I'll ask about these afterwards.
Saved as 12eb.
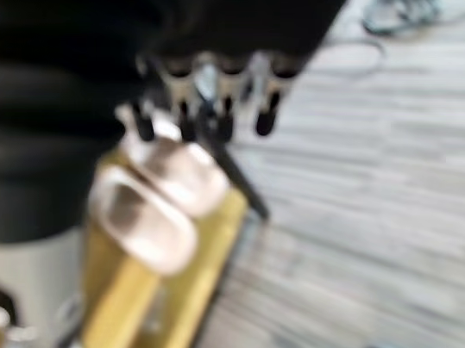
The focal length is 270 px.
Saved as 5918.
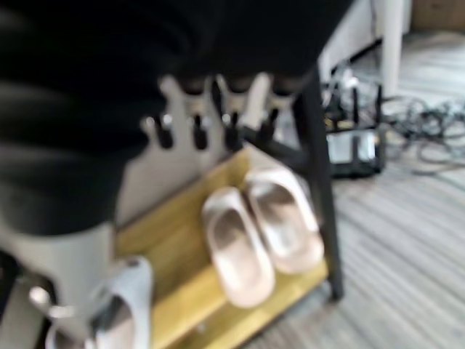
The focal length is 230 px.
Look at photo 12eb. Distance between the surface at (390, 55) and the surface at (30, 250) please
82.2 centimetres

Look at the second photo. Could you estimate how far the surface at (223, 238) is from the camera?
41.2 centimetres

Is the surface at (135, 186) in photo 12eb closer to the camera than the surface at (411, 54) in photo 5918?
yes

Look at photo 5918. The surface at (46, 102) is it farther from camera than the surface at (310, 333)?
no

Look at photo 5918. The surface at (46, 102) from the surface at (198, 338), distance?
56.2 centimetres

